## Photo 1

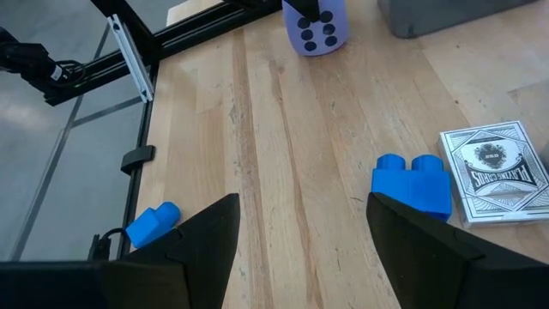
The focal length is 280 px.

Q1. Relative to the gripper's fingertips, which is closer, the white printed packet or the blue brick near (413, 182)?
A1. The blue brick.

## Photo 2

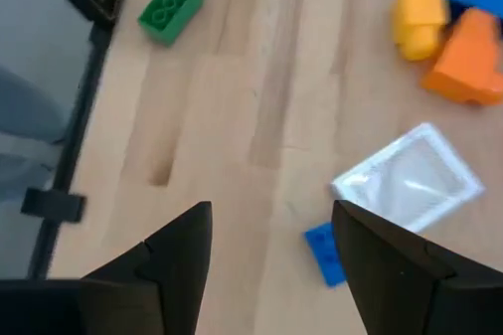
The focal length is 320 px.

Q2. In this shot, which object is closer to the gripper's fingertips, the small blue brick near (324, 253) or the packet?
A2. The small blue brick.

